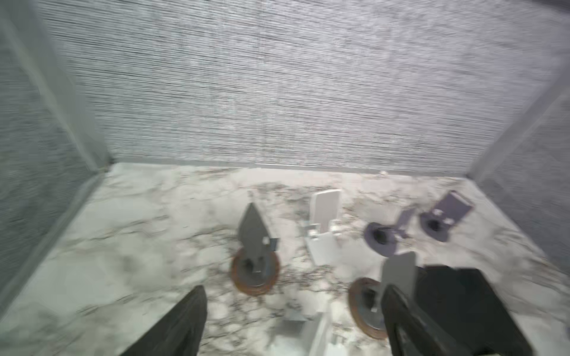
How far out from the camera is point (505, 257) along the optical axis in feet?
1.630

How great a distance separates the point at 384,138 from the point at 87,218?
2.488ft

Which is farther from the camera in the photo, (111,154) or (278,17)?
(111,154)

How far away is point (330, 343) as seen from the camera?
12.32 inches

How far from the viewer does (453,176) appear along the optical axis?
712 millimetres

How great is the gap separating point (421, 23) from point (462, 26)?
102 mm

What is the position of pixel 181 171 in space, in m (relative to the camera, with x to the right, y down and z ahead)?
(-0.290, -0.027, 0.514)

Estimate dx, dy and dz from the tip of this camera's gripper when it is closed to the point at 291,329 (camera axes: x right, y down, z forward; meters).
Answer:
(-0.002, 0.139, 0.182)

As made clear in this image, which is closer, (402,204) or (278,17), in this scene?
(278,17)

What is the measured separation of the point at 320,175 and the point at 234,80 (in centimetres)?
32.6

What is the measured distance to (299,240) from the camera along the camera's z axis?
43.5 centimetres

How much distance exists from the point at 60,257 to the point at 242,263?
1.001 feet

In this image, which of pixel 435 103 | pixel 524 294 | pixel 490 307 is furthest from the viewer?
pixel 435 103

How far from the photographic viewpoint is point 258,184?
529mm

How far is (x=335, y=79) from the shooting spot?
1.629 ft

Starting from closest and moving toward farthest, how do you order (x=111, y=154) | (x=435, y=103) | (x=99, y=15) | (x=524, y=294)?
(x=99, y=15)
(x=524, y=294)
(x=111, y=154)
(x=435, y=103)

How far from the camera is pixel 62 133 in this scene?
1.433ft

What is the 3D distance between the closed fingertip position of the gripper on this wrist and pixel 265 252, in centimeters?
25.6

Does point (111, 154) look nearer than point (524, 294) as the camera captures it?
No

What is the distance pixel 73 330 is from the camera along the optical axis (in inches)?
11.06

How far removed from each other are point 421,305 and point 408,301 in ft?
1.299

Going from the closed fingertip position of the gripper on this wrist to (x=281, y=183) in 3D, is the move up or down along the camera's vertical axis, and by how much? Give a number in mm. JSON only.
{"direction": "up", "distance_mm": 48}

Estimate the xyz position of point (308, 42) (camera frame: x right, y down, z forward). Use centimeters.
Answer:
(3.3, -28.9, 43.7)

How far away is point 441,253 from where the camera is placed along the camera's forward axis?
0.474 meters

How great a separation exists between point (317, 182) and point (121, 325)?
468 mm

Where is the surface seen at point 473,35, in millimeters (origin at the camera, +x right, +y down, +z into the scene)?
(418, -323, 463)

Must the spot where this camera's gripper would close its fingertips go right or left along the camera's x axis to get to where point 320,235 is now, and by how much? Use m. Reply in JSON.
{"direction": "right", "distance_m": 0.062}
